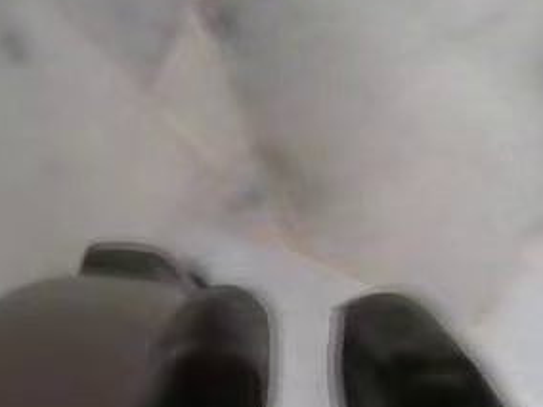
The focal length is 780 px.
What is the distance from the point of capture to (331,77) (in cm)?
61.6

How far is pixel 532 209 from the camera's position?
0.621 meters

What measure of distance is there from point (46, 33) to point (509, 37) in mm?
361

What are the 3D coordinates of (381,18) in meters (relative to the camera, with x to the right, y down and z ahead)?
(0.084, -0.143, 0.617)

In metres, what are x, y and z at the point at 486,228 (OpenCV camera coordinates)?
(0.170, 0.020, 0.621)

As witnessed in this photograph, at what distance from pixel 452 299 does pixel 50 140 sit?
0.345 m

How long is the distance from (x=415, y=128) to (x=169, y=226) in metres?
0.209

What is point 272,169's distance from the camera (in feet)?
2.021

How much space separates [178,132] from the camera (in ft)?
2.016

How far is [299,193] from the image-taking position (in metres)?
0.617

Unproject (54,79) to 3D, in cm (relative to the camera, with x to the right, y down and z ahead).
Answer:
(-17.2, -9.8, 61.3)

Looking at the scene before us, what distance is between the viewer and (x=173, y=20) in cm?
61.4

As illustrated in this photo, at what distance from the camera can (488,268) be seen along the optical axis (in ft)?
2.043

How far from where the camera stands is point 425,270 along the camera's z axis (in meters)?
0.621

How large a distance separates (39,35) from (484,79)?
13.78 inches

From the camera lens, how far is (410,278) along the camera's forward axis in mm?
621

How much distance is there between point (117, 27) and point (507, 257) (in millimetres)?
358
